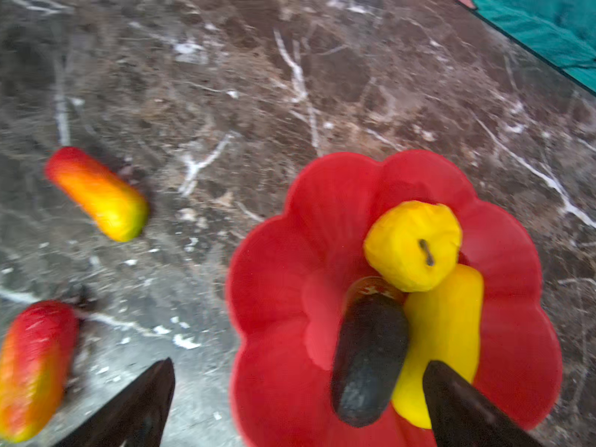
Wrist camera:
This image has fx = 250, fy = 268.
**Depth to the bumpy yellow fruit seen at (412, 246), please.**
The distance between the lens and the bumpy yellow fruit seen at (412, 246) is 18 cm.

**Who's closer to the camera, pixel (455, 75) or pixel (362, 414)?**
For pixel (455, 75) versus pixel (362, 414), closer to the camera is pixel (362, 414).

**Give the pixel coordinates of a fruit bowl.**
(329, 193)

**Point to a long yellow fruit, then give the depth in centimetres.**
(445, 328), 18 cm

**Locate the dark fruit with one point.**
(367, 355)

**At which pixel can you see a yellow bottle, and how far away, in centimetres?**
This image doesn't seem to have a yellow bottle in it.

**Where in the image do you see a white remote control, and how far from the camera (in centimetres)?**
I can't tell, because I don't see any white remote control.

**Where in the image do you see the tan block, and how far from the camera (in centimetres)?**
I'd need a view that shows the tan block, and this one doesn't.

**Please report the distance between the lens and pixel (324, 233).**
The distance between the camera and pixel (324, 233) comes out to 23 cm.

